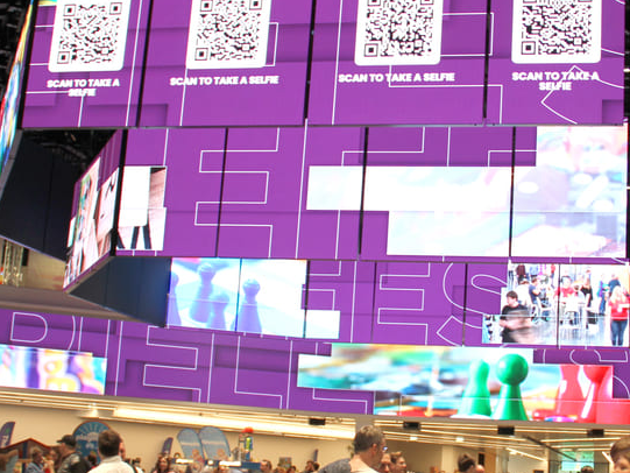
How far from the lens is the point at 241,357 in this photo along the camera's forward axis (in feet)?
81.7

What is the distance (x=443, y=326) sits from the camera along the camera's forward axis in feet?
73.0

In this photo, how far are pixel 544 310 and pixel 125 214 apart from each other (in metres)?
9.78

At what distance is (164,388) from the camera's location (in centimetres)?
2484

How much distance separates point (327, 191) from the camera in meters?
13.7

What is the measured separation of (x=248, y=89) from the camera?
12797 mm

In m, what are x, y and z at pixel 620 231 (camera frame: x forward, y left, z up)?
(12.25, -3.56, 0.06)

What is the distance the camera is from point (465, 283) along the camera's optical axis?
22.2 meters

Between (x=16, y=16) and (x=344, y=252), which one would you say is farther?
(x=16, y=16)

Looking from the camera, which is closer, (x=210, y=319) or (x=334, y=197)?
(x=334, y=197)

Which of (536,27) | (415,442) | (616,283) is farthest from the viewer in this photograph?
(415,442)

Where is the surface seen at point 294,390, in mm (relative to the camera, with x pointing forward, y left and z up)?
(24552, 461, -3516)

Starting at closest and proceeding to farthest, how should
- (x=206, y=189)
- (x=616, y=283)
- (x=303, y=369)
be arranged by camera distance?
(x=206, y=189), (x=616, y=283), (x=303, y=369)

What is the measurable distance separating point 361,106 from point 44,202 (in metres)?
7.01

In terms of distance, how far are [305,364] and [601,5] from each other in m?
14.4

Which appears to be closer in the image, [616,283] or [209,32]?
[209,32]

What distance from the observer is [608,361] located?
23.6m

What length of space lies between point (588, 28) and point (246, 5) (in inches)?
160

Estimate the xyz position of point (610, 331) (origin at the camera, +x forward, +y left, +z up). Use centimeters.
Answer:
(2054, -578, -186)

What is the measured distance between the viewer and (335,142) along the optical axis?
561 inches

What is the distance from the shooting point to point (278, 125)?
12.6 m

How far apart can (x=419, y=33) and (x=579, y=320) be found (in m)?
9.91

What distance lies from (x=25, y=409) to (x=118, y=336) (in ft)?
10.7
